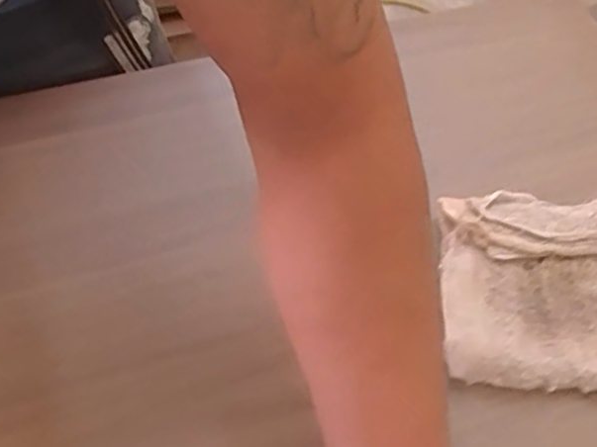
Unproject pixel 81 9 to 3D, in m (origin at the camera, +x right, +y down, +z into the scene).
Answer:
(-0.191, -0.189, 0.586)

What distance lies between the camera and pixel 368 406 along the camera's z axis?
0.30 metres

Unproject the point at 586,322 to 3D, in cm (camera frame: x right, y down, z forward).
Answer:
(18.9, 6.5, 41.5)

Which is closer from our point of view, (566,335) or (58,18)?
(566,335)

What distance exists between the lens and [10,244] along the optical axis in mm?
493

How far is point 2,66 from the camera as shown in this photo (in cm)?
60.1

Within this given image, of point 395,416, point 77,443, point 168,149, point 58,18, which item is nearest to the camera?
point 395,416

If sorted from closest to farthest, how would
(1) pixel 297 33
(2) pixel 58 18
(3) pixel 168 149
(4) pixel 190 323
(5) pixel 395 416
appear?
1. (1) pixel 297 33
2. (5) pixel 395 416
3. (4) pixel 190 323
4. (3) pixel 168 149
5. (2) pixel 58 18

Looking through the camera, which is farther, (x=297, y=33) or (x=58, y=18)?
(x=58, y=18)

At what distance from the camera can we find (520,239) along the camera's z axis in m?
0.44

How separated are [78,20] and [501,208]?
1.326 ft

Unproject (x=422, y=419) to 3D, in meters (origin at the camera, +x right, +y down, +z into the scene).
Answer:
(0.058, 0.092, 0.300)

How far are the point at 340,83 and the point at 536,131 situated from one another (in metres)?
0.33

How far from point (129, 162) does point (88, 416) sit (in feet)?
0.68

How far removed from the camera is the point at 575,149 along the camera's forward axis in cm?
54.2

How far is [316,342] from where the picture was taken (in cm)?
32.1

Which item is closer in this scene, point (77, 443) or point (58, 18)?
point (77, 443)

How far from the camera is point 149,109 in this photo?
551 millimetres

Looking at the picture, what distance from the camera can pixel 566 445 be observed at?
383 millimetres

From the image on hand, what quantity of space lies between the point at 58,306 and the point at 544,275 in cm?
33.1

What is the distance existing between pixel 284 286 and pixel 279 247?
20 millimetres

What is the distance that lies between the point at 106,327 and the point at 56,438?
0.07m

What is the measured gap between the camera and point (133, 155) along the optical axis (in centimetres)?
53.0
